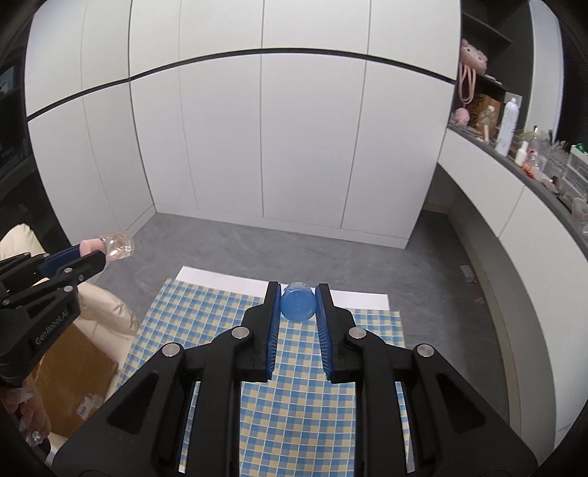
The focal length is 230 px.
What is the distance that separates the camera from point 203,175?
126.8 centimetres

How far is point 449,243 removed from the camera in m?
1.402

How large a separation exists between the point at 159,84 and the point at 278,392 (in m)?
1.479

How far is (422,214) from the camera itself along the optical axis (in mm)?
1679

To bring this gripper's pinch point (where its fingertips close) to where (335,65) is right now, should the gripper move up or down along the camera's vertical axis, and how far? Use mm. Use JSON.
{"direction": "up", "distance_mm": 767}

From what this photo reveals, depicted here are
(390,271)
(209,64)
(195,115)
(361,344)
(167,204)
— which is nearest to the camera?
(361,344)

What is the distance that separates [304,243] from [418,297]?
729mm

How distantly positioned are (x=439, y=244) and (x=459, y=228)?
31.9cm

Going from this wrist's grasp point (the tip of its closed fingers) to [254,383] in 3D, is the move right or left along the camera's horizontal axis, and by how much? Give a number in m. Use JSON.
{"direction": "left", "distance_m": 0.078}

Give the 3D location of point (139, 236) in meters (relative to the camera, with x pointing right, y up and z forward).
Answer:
(-1.092, -0.028, 1.326)

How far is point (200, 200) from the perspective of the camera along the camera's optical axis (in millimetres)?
1396

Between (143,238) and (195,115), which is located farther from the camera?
(143,238)

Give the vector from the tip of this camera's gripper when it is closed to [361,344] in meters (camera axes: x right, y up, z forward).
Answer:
(0.021, -0.001, -0.062)

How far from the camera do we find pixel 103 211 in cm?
100.4

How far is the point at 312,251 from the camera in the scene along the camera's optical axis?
1.304 metres

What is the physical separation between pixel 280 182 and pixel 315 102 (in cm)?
47.0

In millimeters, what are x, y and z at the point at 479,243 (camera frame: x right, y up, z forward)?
(1279, -81, 1197)

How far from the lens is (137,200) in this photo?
1.306 meters

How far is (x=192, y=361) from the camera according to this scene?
62 millimetres

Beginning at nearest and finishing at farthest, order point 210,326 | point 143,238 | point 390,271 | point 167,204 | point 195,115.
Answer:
point 210,326, point 195,115, point 390,271, point 143,238, point 167,204

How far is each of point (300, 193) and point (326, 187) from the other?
5.69 inches

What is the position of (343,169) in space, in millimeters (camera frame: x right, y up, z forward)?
(242, 319, 1103)

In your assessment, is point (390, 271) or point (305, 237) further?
point (305, 237)

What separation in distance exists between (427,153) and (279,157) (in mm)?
766

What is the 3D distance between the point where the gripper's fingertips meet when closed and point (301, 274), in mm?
1050

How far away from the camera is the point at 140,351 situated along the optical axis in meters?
0.360

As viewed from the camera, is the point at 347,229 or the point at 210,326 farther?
the point at 347,229
